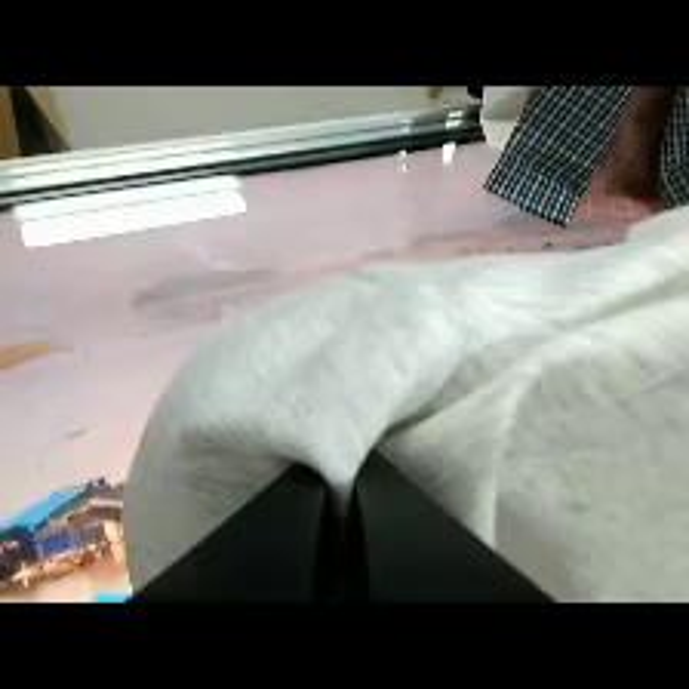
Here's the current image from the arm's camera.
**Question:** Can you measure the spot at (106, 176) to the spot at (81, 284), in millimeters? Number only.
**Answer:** 164

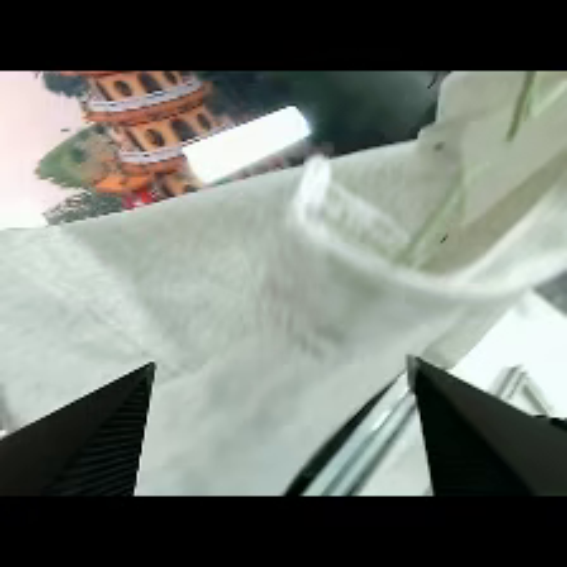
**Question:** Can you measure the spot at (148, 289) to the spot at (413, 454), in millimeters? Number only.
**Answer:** 346

